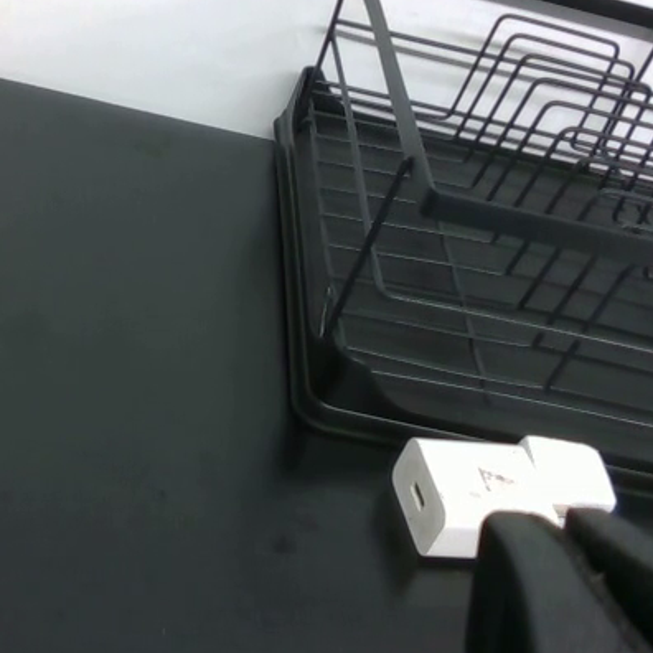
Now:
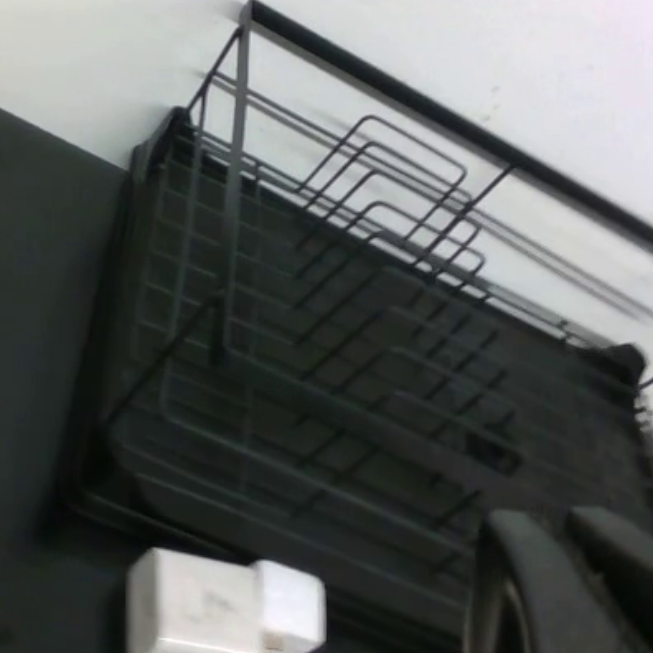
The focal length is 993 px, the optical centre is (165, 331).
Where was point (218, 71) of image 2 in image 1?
[339, 19]
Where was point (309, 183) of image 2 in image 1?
[456, 108]
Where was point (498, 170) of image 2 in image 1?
[651, 43]
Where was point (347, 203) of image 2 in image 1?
[495, 117]
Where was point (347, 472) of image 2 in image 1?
[583, 352]
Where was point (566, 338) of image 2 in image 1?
out of view
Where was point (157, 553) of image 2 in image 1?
[417, 442]
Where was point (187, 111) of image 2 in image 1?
[317, 68]
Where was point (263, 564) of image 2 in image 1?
[527, 439]
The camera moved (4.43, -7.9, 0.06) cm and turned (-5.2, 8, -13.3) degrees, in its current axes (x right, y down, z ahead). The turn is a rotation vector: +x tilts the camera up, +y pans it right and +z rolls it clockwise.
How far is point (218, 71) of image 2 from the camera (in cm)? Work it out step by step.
Same point in image 1: (339, 19)
Lens distortion: small
Corrected for the turn = (339, 19) rotated by (5.2, -8, 13.3) degrees = (281, -42)
Parallax in y = -42 - 71 = -113 px
Pixels from centre = -42 - 331 = -373 px
Depth = (focal length * move down - pixels from centre * move ahead) / parallax = (993 * (-7.9) - (-373) * 0.06) / (-113) = (-7844.7 - (-22.38)) / (-113) = -7822.32 / (-113) = 69.2 cm
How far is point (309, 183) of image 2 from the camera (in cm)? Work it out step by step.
Same point in image 1: (456, 108)
Lens distortion: small
Corrected for the turn = (456, 108) rotated by (5.2, -8, 13.3) degrees = (369, 78)
Parallax in y = 78 - 183 = -105 px
Pixels from centre = 78 - 331 = -253 px
Depth = (focal length * move down - pixels from centre * move ahead) / parallax = (993 * (-7.9) - (-253) * 0.06) / (-105) = (-7844.7 - (-15.18)) / (-105) = -7829.52 / (-105) = 74.6 cm
